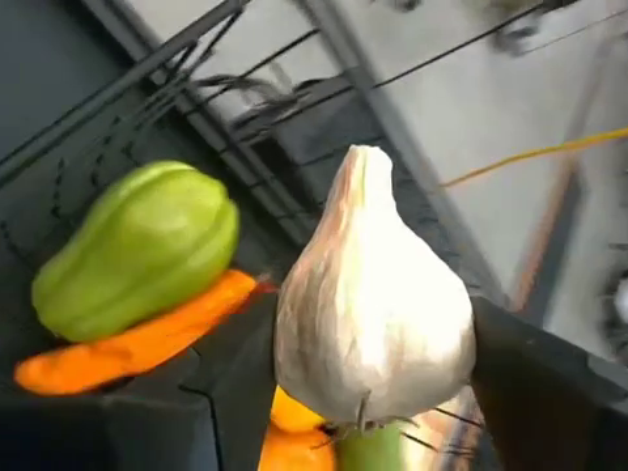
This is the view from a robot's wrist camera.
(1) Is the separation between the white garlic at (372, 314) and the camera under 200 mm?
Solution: Yes
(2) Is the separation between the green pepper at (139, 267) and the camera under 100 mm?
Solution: No
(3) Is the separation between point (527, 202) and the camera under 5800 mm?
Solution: Yes
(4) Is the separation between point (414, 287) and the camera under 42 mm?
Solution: No
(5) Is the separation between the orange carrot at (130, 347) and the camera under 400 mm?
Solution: Yes
